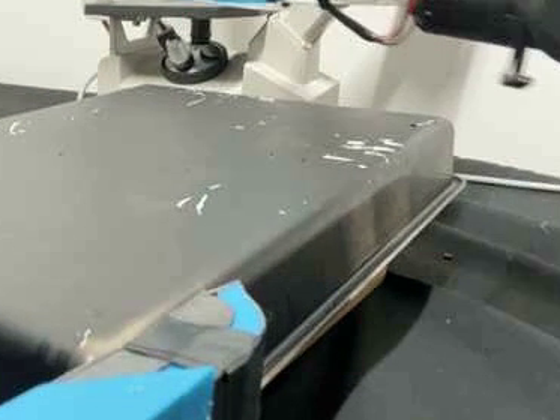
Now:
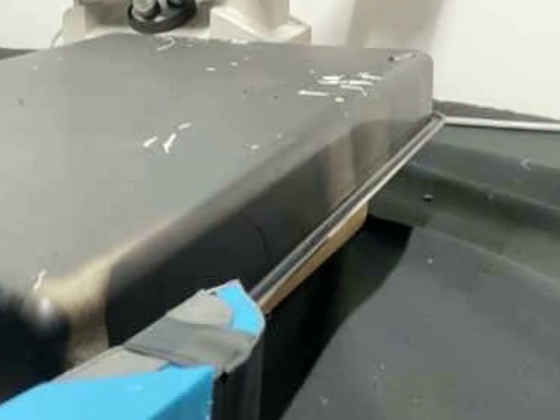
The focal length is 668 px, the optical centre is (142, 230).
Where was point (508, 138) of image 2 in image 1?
[528, 199]
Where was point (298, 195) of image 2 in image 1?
[321, 258]
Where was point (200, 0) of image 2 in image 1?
[233, 54]
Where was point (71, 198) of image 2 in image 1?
[110, 257]
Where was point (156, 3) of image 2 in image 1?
[190, 56]
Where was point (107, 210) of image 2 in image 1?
[144, 270]
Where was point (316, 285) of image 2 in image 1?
[335, 340]
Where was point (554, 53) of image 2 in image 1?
out of view
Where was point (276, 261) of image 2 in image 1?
[299, 321]
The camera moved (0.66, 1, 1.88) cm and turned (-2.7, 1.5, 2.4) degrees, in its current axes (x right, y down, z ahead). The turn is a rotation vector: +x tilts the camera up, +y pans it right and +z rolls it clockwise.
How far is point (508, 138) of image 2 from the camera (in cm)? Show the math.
Same point in image 1: (528, 199)
Lens distortion: too large to triangulate
Estimated depth ≈ 58.5 cm
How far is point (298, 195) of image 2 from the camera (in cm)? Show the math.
Same point in image 1: (321, 258)
Lens distortion: small
With the camera's turn undone = (321, 258) rotated by (2.7, -1.5, -2.4) degrees = (303, 219)
Shift in y = 219 − 195 = 24 px
Pixels from centre = 219 − 230 = -11 px
Depth = (focal length × move down − pixels from centre × move ahead) / shift = (668 × 1 − (-11) × 1.88) / 24 = (668 − (-20.68)) / 24 = 688.68 / 24 = 28.7 cm
